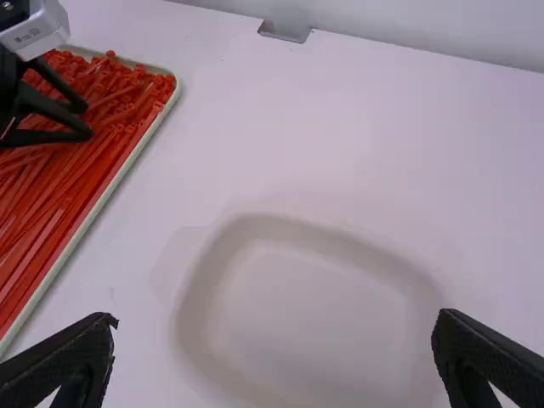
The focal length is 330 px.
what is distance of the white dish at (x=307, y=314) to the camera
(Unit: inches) approx. 10.5 in
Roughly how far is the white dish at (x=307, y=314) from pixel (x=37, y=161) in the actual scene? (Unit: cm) approx. 30.3 cm
